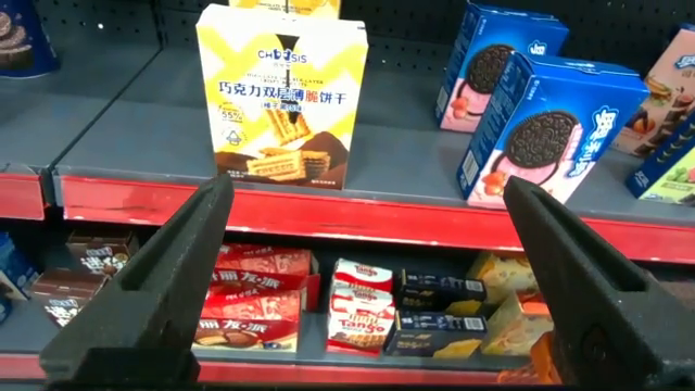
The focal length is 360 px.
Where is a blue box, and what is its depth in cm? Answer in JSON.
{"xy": [566, 101], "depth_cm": 27.7}
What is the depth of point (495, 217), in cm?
36.0
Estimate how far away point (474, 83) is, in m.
0.419
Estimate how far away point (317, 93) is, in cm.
27.5
